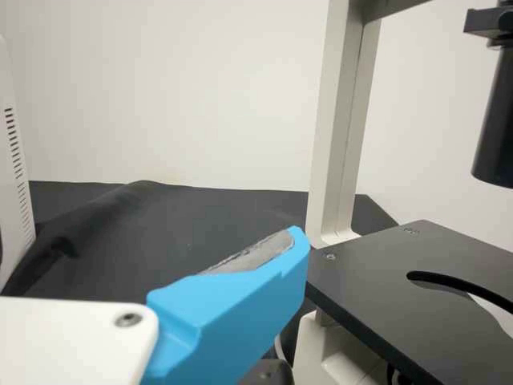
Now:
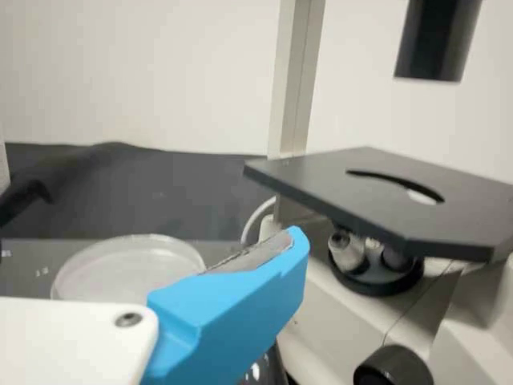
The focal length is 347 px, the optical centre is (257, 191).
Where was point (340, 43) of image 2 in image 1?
[374, 78]
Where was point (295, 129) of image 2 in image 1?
[338, 204]
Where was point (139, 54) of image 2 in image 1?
[169, 95]
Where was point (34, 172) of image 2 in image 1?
[61, 226]
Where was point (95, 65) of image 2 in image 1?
[126, 107]
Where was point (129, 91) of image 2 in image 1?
[158, 131]
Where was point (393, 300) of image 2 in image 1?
out of view
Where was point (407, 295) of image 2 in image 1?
out of view
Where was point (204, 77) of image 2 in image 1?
[233, 115]
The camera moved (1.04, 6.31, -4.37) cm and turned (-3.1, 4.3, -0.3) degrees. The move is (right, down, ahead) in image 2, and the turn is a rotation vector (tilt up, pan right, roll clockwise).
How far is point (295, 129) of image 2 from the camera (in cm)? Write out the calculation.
Match in image 1: (338, 204)
Lens distortion: small
With the camera's turn undone = (338, 204) rotated by (3.1, -4.3, 0.3) degrees = (311, 186)
Parallax in y = 186 - 129 = 57 px
Pixels from centre = 186 - 191 = -5 px
Depth = (focal length · move down - pixels from centre · move ahead) / parallax = (347 · 6.31 - (-5) · (-4.37)) / 57 = (2189.57 - 21.85) / 57 = 2167.72 / 57 = 38.0 cm
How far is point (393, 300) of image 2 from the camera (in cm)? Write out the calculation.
Match in image 1: out of view, so can't triangulate
Estimated depth ≈ 27.6 cm
